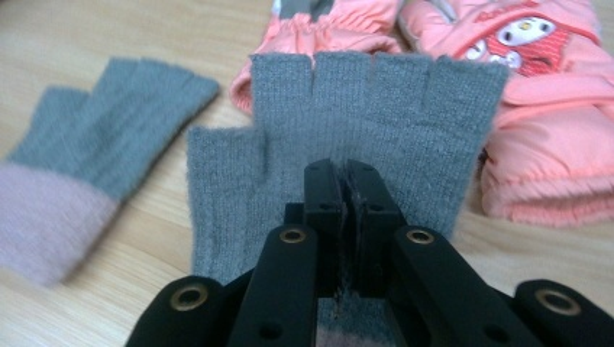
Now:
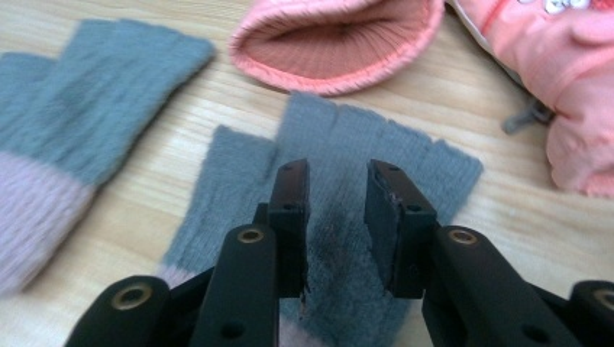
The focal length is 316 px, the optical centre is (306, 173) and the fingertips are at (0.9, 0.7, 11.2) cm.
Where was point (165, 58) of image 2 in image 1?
[179, 95]
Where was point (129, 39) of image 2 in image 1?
[150, 77]
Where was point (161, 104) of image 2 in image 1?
[174, 134]
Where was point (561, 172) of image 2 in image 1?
[485, 203]
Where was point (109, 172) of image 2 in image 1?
[131, 189]
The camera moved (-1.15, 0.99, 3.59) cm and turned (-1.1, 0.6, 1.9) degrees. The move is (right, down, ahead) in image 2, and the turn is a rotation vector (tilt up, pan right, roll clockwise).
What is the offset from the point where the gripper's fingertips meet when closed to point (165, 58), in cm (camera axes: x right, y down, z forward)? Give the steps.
Same point in image 1: (179, 95)
Lens distortion: small
Without the rotation = (179, 95) rotated by (1.1, -0.6, -1.9) degrees = (172, 93)
Disparity in y = 93 - 58 = 35 px
Pixels from centre = 93 - 173 = -80 px
Depth = (focal length * move down - pixels from centre * move ahead) / disparity = (316 * 0.99 - (-80) * 3.59) / 35 = (312.84 - (-287.2)) / 35 = 600.04 / 35 = 17.1 cm
Right of the camera = (x - centre x) * depth / focal length = (165 - 306) * 17.1 / 316 = -7.6 cm
Down from the camera = (y - centre y) * depth / focal length = (58 - 173) * 17.1 / 316 = -6.2 cm
Offset = (right, down, depth) - fingertips = (-7.6, -6.2, 17.1) - (0.9, 0.7, 11.2) = (-8.5, -6.9, 5.9) cm
Between the fingers? no
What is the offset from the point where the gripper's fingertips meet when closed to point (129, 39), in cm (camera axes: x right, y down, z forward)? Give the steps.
Same point in image 1: (150, 77)
Lens distortion: small
Without the rotation = (150, 77) rotated by (1.1, -0.6, -1.9) degrees = (142, 75)
Disparity in y = 75 - 39 = 36 px
Pixels from centre = 75 - 173 = -98 px
Depth = (focal length * move down - pixels from centre * move ahead) / disparity = (316 * 0.99 - (-98) * 3.59) / 36 = (312.84 - (-351.82)) / 36 = 664.66 / 36 = 18.5 cm
Right of the camera = (x - centre x) * depth / focal length = (129 - 306) * 18.5 / 316 = -10.4 cm
Down from the camera = (y - centre y) * depth / focal length = (39 - 173) * 18.5 / 316 = -7.8 cm
Offset = (right, down, depth) - fingertips = (-10.4, -7.8, 18.5) - (0.9, 0.7, 11.2) = (-11.3, -8.5, 7.3) cm
Between the fingers? no
